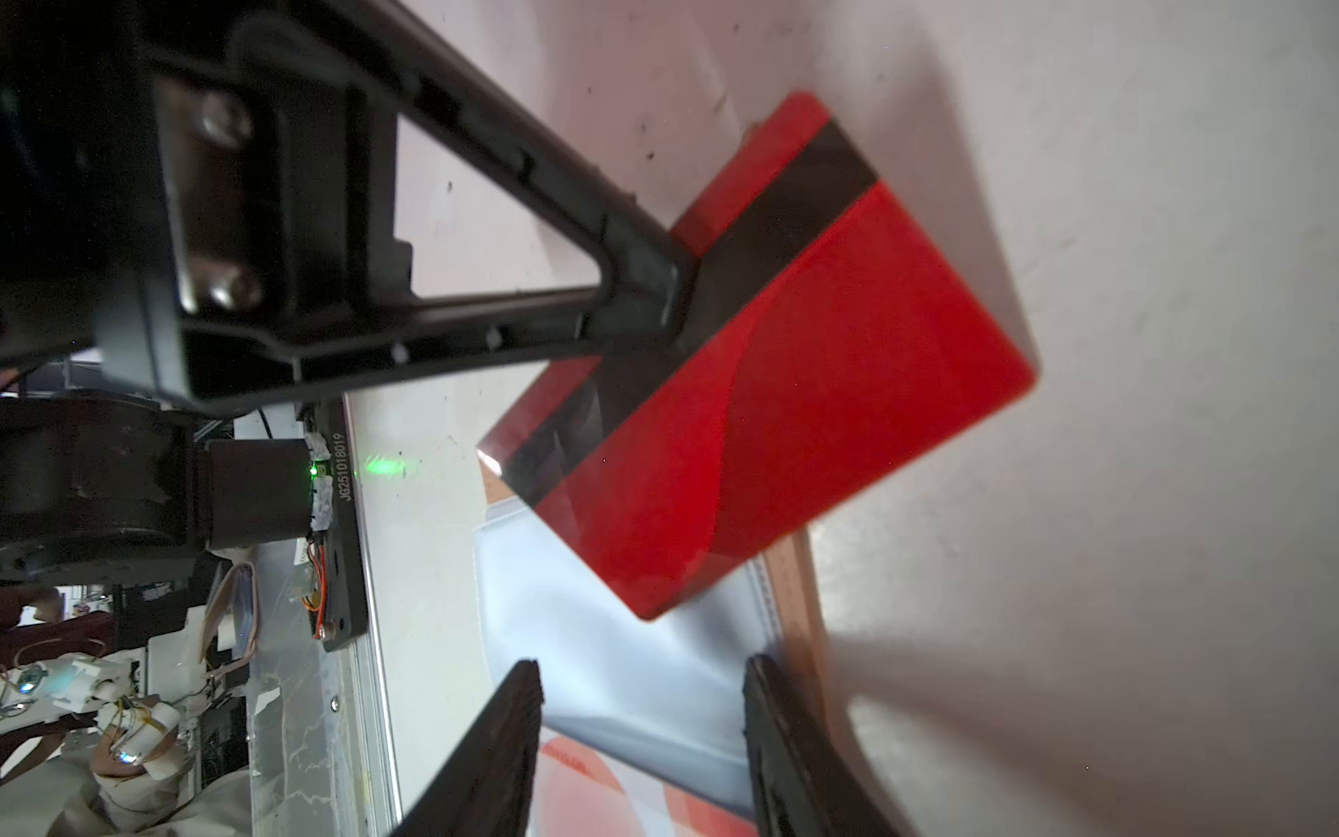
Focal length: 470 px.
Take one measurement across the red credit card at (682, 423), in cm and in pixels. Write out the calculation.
Actual size ≈ 8.3 cm
Edge pixels: (553, 528), (922, 232)
Size in pixels = √((922 − 553)² + (528 − 232)²) = 473 px
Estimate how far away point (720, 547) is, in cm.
9.1
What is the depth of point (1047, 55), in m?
0.065
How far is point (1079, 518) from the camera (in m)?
0.064
